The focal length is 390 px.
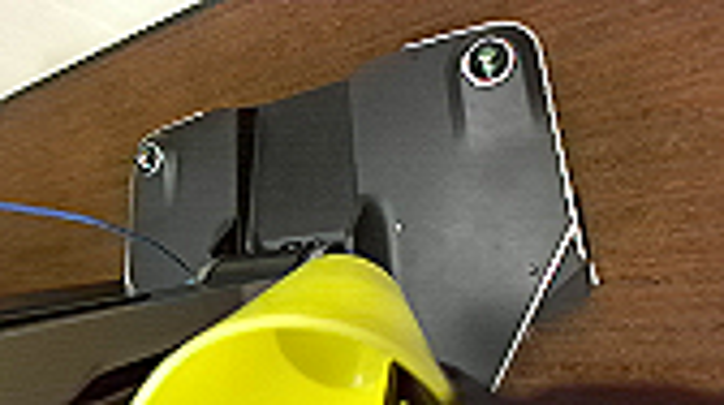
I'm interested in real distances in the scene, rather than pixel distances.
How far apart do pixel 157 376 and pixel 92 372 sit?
0.14 metres

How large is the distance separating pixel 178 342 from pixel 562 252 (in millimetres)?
341

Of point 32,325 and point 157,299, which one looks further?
point 157,299

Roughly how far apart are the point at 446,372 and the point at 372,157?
1.304 ft

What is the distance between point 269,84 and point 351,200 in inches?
11.50

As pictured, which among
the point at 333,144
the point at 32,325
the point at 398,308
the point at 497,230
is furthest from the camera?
the point at 333,144

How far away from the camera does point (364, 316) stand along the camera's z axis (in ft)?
0.35

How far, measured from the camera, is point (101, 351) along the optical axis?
0.21 meters

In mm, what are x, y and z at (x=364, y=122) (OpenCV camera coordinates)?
(4, -102, 496)

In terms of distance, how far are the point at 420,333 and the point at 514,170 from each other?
33.3cm

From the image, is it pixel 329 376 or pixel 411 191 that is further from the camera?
pixel 411 191

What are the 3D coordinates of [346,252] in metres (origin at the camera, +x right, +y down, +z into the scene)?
(-0.015, 0.053, 0.418)

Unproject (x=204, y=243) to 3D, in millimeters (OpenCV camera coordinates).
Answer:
(-233, 61, 579)

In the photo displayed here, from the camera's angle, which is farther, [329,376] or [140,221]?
[140,221]

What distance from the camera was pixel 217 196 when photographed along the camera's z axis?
0.59 meters

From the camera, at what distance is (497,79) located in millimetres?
430

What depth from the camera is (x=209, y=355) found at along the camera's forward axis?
0.12 metres

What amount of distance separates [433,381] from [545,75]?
1.364 feet

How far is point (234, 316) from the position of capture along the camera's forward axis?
106 mm

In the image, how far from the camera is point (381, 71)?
19.62 inches

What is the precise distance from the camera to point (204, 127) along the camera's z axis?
62.6 cm

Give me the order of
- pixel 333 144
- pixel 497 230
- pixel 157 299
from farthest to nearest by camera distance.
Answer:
pixel 333 144
pixel 497 230
pixel 157 299

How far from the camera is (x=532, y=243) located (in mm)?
394
